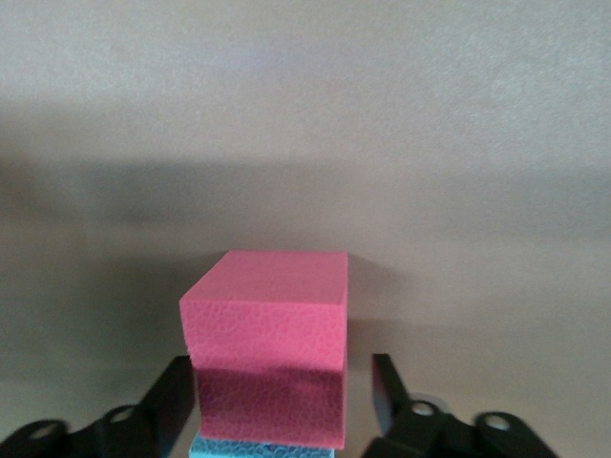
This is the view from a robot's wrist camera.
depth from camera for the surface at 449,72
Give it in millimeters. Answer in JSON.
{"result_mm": 154}

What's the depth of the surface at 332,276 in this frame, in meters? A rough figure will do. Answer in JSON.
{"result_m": 0.15}

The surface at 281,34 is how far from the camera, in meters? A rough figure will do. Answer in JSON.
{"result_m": 0.16}

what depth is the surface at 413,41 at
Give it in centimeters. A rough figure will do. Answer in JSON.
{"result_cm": 15}

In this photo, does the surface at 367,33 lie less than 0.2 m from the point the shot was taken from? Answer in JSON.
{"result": true}

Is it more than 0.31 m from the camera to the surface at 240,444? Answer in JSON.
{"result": false}

